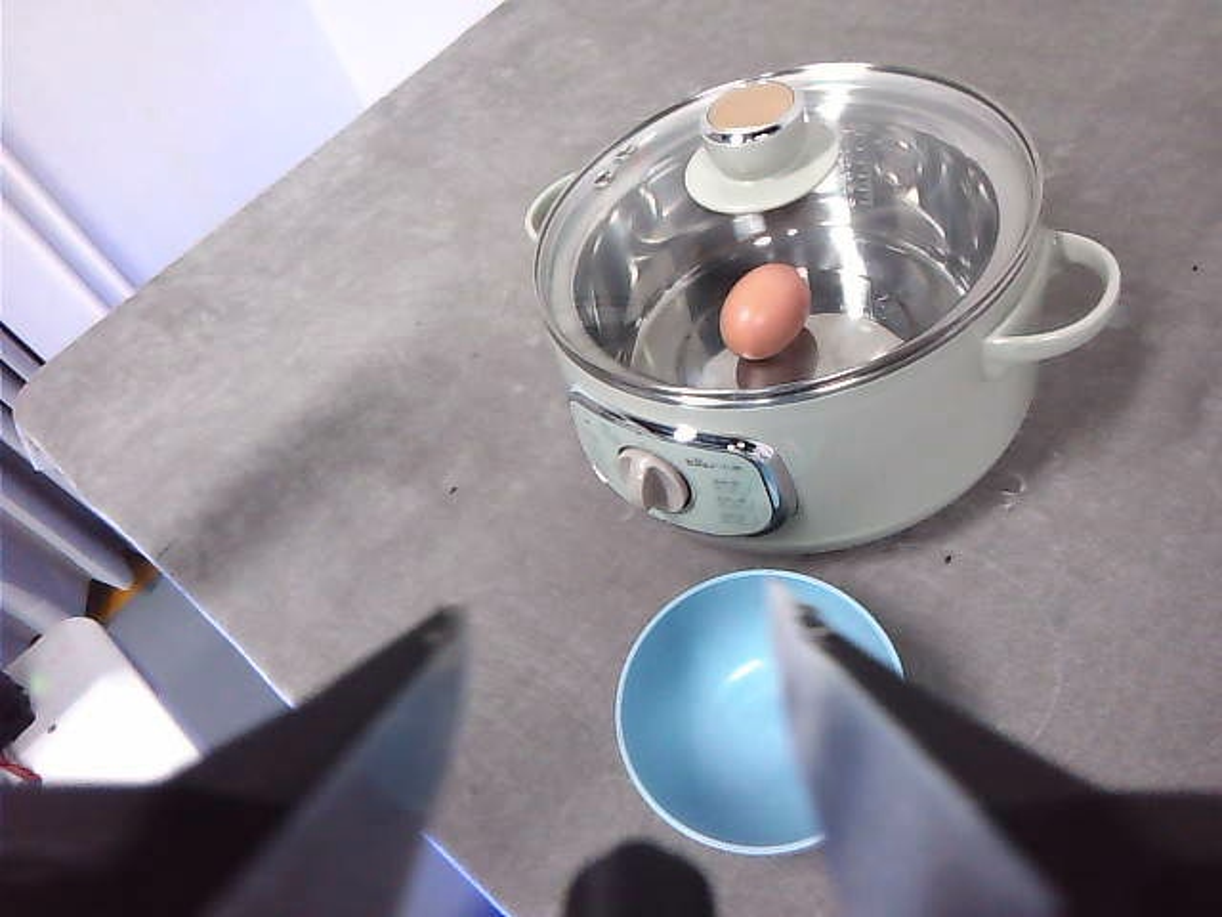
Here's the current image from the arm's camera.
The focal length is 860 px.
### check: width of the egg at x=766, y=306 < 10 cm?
yes

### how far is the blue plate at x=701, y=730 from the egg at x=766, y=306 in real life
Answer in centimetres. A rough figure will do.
22 cm

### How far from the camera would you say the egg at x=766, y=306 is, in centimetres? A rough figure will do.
45 cm

